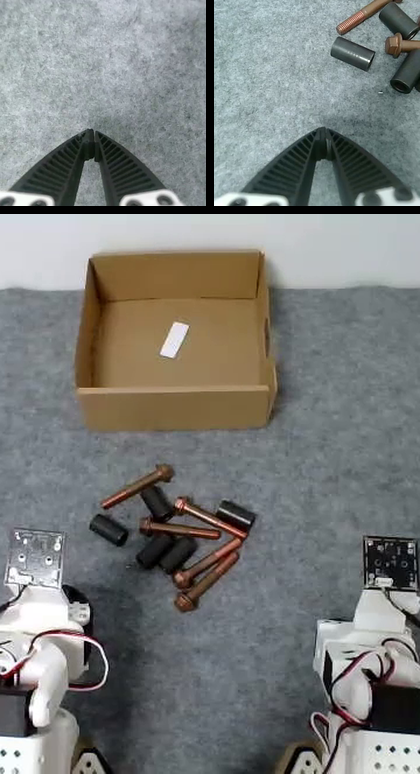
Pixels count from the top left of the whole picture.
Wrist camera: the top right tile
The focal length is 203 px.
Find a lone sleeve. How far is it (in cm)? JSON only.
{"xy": [352, 54], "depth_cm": 16.4}
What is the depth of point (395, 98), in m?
0.167
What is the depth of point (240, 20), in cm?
19.4
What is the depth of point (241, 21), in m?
0.194
